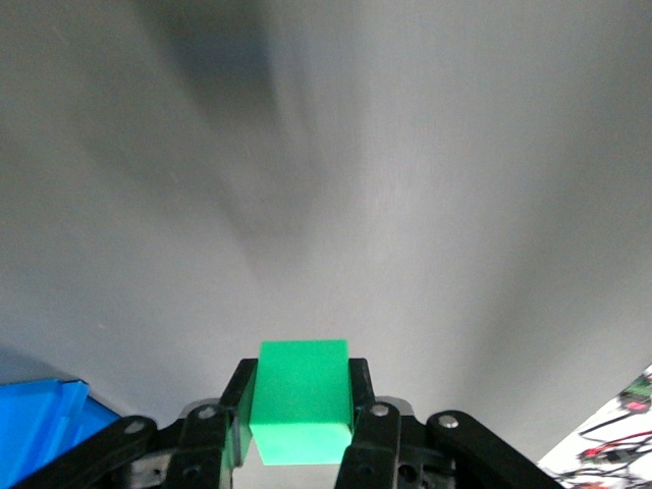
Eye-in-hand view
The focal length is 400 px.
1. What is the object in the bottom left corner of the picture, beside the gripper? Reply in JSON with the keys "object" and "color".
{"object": "plastic item, possibly a bin or tray, only partly in view", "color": "blue"}
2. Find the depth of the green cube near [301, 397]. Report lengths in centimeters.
13.4 centimetres
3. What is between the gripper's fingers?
A green block
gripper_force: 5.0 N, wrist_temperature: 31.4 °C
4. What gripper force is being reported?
The reported gripper force is 5.0 N.
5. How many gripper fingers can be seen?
There are two gripper fingers in view.
